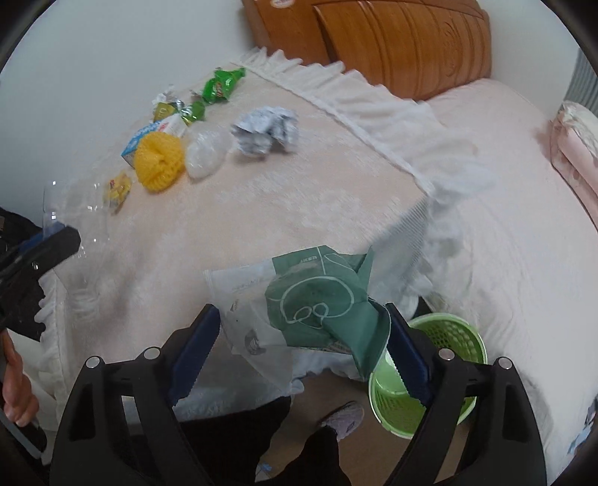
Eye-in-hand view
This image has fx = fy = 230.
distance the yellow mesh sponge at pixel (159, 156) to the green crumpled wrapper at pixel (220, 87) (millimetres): 184
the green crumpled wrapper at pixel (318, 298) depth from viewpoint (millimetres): 97
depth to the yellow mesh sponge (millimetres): 222
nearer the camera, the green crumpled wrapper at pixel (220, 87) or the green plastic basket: green crumpled wrapper
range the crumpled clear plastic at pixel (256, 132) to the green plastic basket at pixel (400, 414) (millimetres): 617
